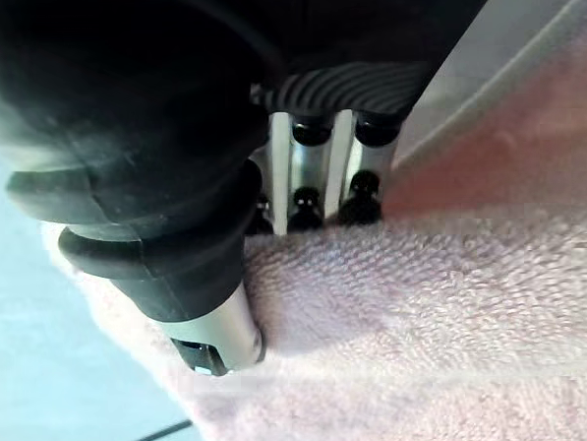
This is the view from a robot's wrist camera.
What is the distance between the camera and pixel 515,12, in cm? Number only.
13.7

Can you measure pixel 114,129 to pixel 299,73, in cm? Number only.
3.9

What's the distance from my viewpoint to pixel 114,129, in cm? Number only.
4.2

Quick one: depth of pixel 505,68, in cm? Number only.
14.5

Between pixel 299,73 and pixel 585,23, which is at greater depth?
pixel 585,23

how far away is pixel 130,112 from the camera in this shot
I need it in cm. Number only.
4.1

